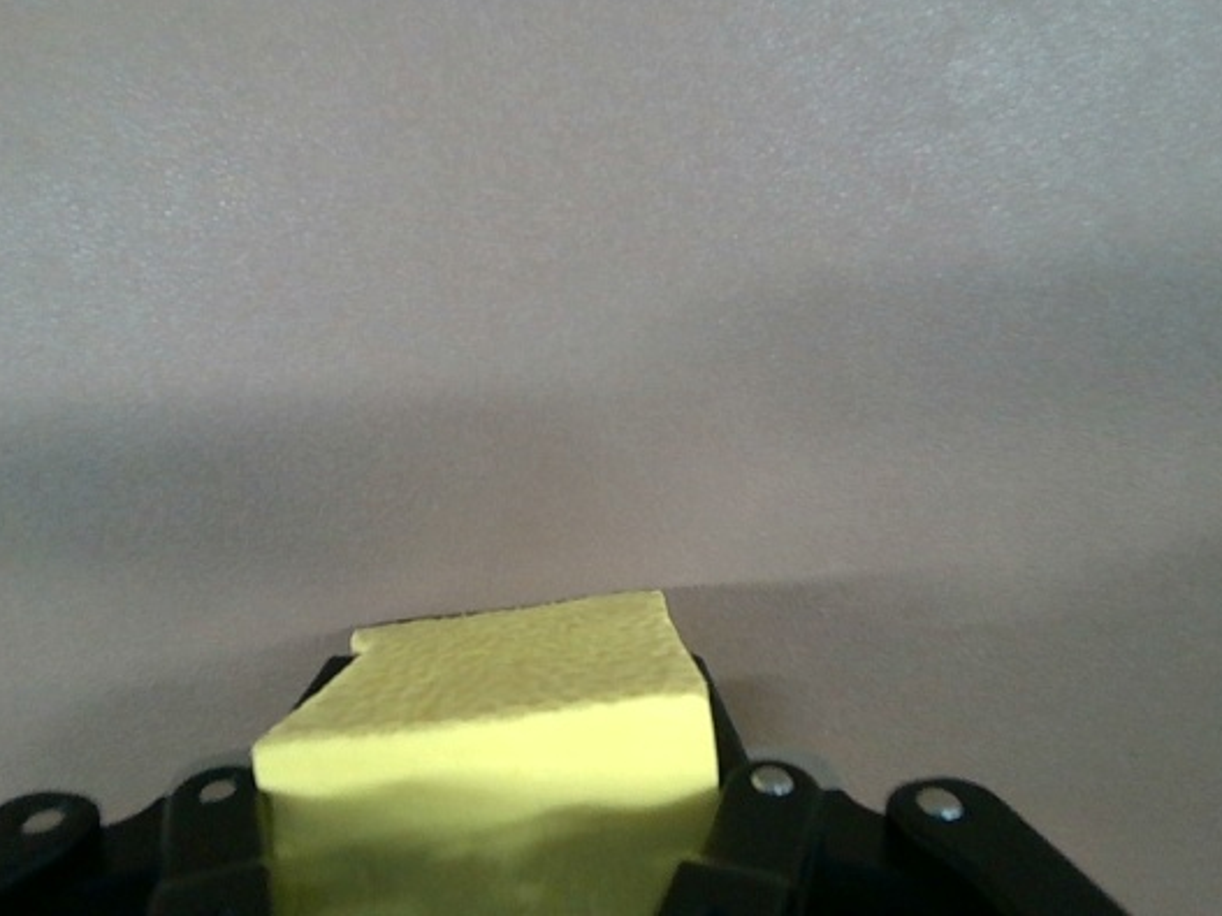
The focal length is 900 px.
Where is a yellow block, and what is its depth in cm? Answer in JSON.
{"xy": [502, 759], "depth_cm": 11.4}
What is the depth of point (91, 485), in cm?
17.0
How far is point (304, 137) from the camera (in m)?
0.162
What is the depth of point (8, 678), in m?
0.175
